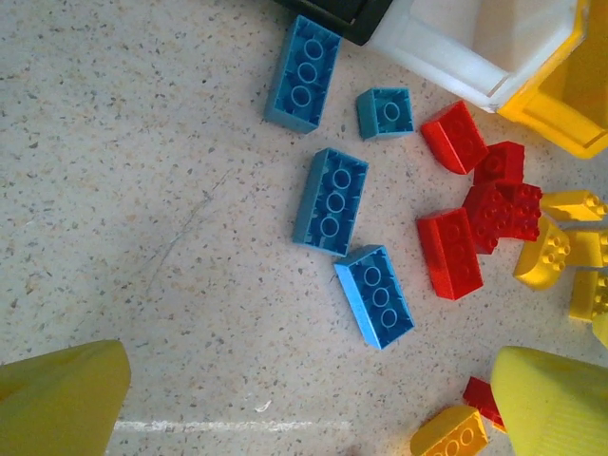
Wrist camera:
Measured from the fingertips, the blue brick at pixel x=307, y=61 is 195 mm away.
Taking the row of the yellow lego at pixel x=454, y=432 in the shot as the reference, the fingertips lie above it.
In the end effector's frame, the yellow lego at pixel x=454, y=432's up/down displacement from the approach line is 188 mm down.
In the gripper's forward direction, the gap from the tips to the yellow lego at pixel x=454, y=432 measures 108 mm.
